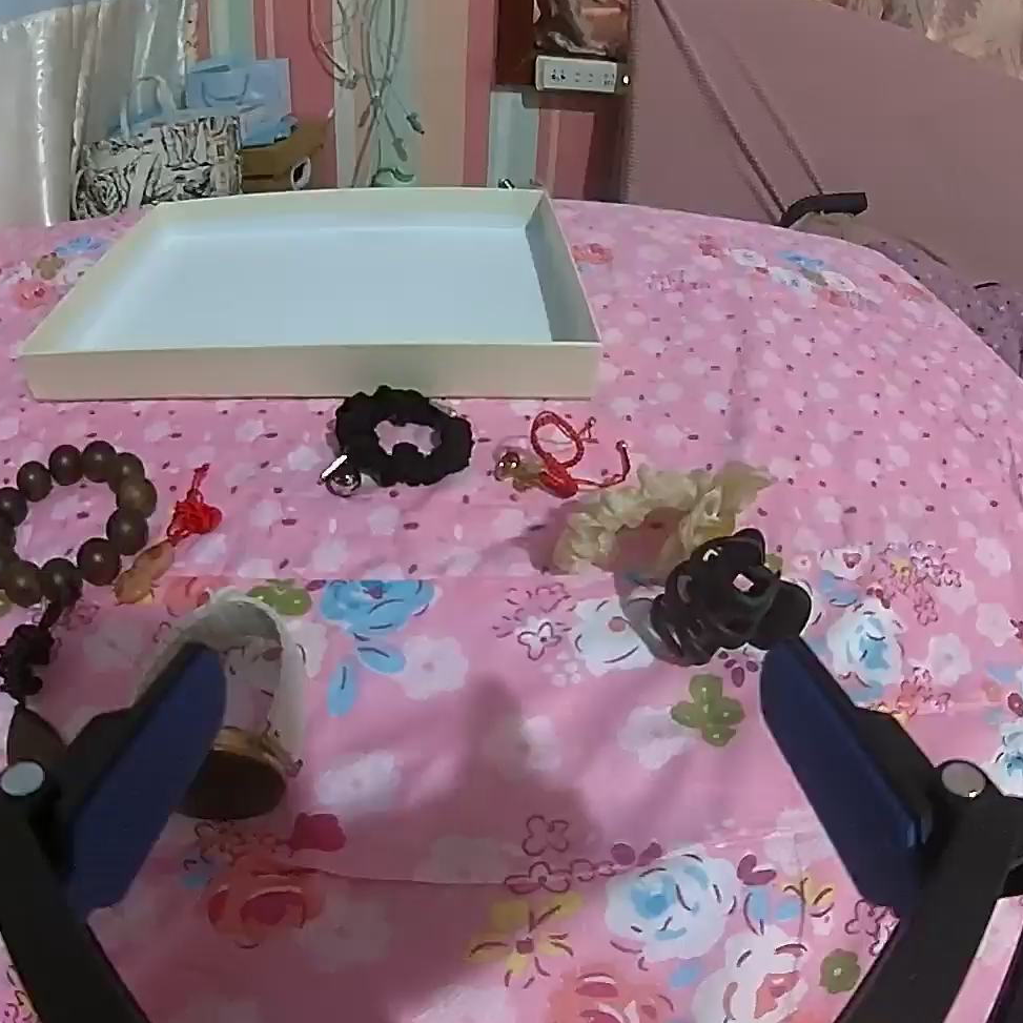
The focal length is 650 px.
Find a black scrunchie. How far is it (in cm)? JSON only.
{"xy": [362, 414], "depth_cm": 29.9}
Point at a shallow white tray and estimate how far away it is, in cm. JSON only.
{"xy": [315, 291], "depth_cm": 41.5}
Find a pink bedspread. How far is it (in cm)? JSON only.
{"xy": [526, 870], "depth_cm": 15.9}
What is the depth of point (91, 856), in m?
0.057
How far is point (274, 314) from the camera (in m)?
0.390
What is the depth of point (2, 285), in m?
0.396
